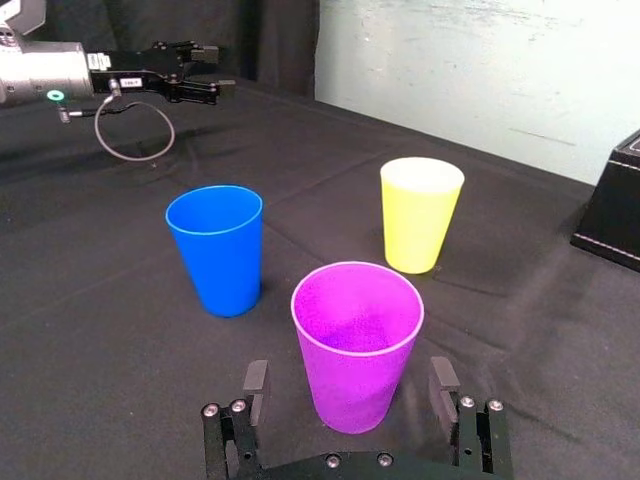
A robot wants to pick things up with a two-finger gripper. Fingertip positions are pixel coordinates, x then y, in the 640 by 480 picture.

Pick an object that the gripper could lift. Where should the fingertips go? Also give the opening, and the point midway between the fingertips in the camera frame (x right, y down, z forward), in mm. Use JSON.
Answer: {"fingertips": [[365, 199], [470, 213]], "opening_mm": 84, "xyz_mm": [75, -32, 320]}

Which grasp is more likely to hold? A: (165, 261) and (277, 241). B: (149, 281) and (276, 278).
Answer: A

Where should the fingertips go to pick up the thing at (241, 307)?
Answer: [[158, 254], [280, 233]]

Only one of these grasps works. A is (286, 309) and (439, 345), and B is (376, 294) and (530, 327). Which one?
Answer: A

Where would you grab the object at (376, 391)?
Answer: [[274, 335], [436, 350]]

